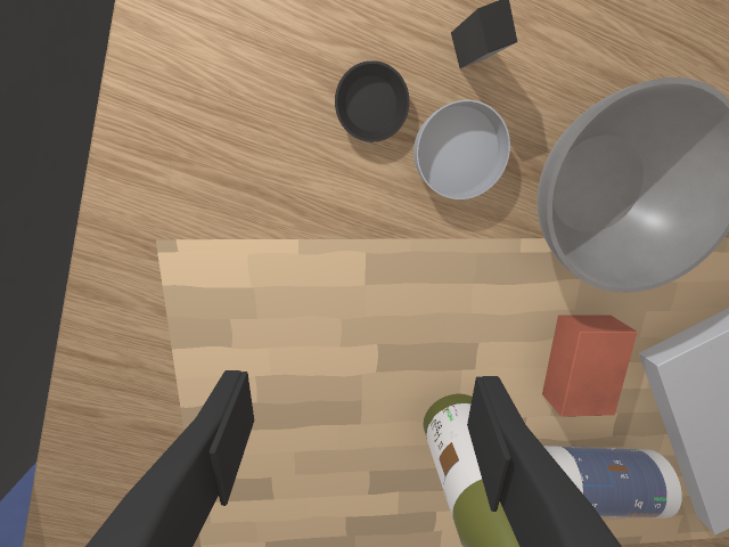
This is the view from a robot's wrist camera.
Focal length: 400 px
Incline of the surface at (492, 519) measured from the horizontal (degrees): 61 deg
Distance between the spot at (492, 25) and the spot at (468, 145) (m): 0.085 meters
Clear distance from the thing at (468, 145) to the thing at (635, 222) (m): 0.025 meters
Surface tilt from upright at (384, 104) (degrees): 90 deg
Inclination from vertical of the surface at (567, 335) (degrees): 0 deg
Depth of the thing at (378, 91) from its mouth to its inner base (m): 0.010 meters
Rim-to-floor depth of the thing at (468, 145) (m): 0.017 meters
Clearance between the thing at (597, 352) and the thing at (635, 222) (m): 0.048 meters
